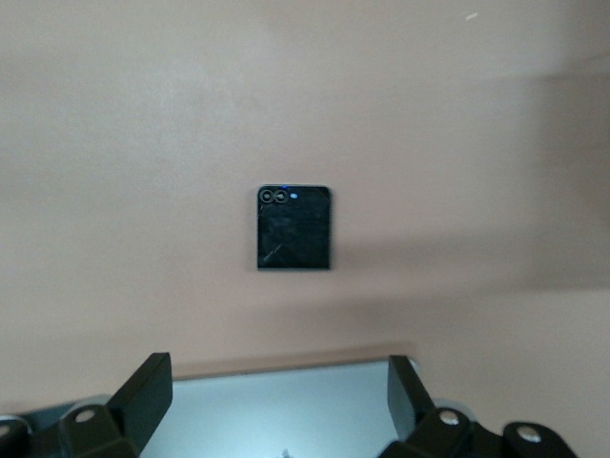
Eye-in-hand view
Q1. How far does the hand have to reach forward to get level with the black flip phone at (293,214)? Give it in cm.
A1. 20.9 cm

